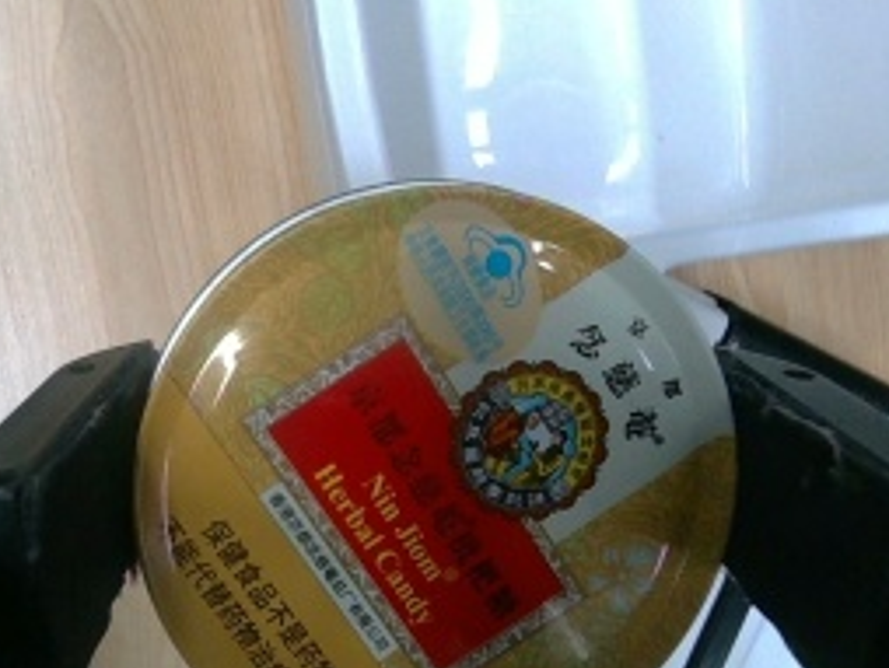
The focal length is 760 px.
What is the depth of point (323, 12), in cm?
24.4
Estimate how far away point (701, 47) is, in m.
0.264
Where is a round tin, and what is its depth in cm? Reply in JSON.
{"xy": [442, 473], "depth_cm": 8.2}
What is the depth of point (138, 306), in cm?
24.3
